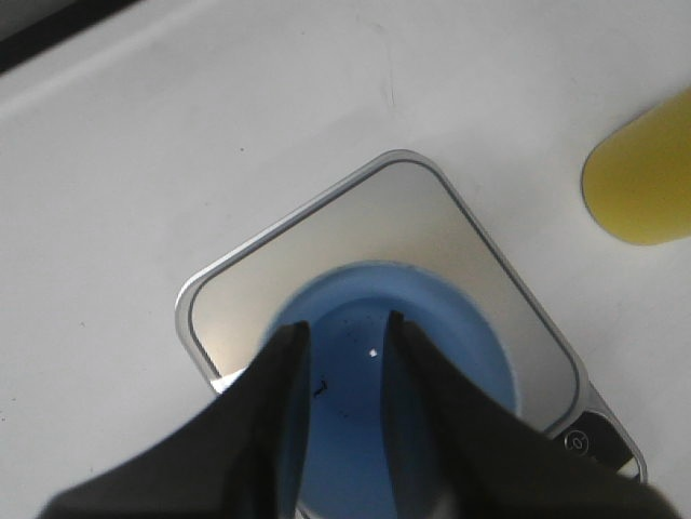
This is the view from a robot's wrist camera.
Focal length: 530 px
Camera distance of the scale located at (410, 211)? Round it. Write numbers in words.
Twenty-four centimetres
Report the depth value at the spot at (388, 53). Round it. Write numbers in words.
Thirty centimetres
depth of the spot at (448, 222)
Round it. Write numbers in words.
Twenty-five centimetres
